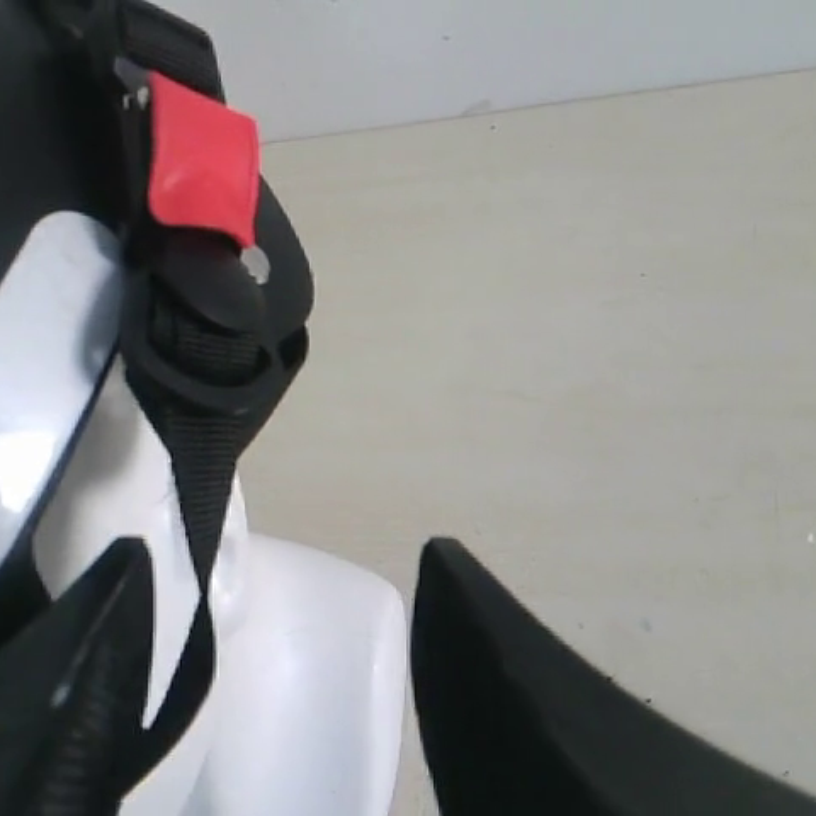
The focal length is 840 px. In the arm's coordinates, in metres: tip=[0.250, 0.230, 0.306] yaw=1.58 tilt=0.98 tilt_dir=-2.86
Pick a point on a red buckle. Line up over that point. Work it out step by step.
Red buckle: at (203, 179)
Where the gripper would land: (544, 815)
Gap right in the picture ≈ -0.012 m
Gap up in the picture ≈ 0.072 m
Picture right, in the arm's axes = (cos(yaw), sin(yaw)) = (cos(1.58), sin(1.58)) = (-0.009, 1.000)
Picture up, in the arm's axes = (-sin(yaw), cos(yaw)) = (-1.000, -0.009)
Move = gap right × picture right + gap up × picture up = -0.012 × (-0.009, 1.000) + 0.072 × (-1.000, -0.009) = (-0.072, -0.013) m
Target = tip + move = (0.250, 0.230) + (-0.072, -0.013) = (0.178, 0.217) m
Distance to move = √((-0.072)² + (-0.013)²) = 0.073 m
Already lined up (within 0.02 m)? 0.073 ≥ 0.02, so no
